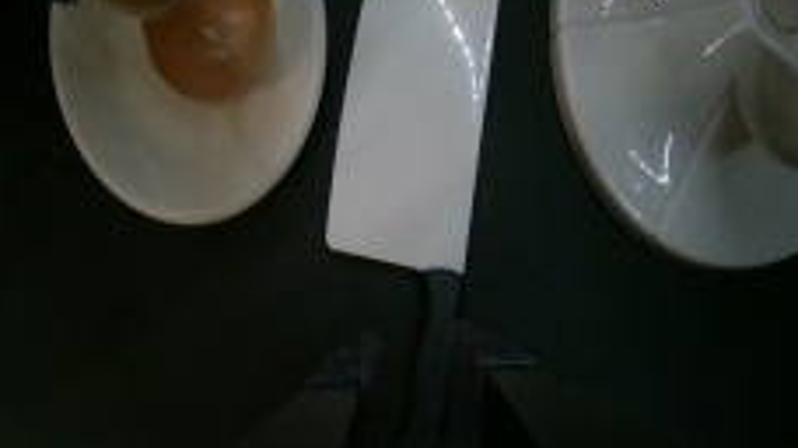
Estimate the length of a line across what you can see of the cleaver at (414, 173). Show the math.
Actual size ≈ 5.2 cm
Endpoints: (337, 164), (472, 181)
Size in pixels = √((472 - 337)² + (181 - 164)²) = 136 px
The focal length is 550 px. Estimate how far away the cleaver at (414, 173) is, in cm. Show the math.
Distance from the camera = focal length × actual size / size in pixels = 550 × 5.2 / 136 = 21.0 cm
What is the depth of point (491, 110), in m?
0.212
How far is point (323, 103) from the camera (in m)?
0.211
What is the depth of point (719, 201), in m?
0.204
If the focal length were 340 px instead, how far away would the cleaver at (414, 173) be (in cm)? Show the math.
Distance from the camera = focal length × actual size / size in pixels = 340 × 5.2 / 136 = 13.0 cm
